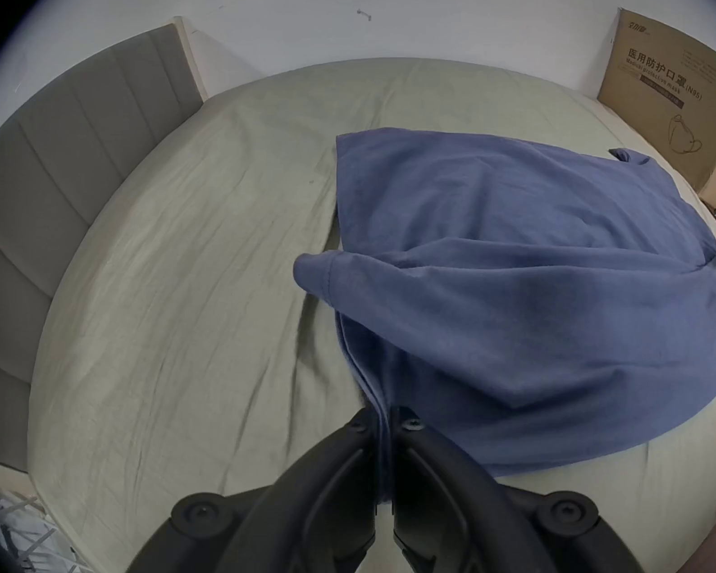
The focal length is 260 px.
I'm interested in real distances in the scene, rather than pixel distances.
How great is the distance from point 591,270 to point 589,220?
0.08 m

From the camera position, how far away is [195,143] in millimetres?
367

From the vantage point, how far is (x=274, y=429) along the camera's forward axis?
118 millimetres

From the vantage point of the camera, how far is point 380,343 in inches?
5.30

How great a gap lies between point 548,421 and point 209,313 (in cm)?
22.1

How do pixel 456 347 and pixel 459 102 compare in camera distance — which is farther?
pixel 459 102

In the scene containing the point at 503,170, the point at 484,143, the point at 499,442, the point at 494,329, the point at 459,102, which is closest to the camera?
the point at 499,442

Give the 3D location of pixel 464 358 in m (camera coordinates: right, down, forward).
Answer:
(0.053, 0.036, 0.117)

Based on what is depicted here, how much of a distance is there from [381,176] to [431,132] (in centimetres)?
10.2

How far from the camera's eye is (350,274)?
5.46 inches

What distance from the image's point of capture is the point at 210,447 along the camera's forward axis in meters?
0.12

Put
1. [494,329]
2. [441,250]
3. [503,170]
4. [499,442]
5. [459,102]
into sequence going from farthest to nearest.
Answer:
[459,102] > [503,170] > [441,250] > [494,329] > [499,442]

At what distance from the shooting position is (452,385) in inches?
4.67

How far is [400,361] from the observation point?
12.9 cm

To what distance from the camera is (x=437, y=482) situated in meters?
0.06

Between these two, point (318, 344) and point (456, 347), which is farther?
point (318, 344)

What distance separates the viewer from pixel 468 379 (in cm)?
11.4

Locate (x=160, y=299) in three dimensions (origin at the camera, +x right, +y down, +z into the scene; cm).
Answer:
(-16.9, 0.8, 17.8)

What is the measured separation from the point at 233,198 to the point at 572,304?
0.969ft

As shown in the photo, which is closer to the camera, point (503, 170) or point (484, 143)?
point (503, 170)

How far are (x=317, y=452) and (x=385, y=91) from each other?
495 mm

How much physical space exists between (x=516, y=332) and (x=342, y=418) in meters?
0.11

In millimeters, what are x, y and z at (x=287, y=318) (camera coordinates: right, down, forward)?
(-43, 19, 152)
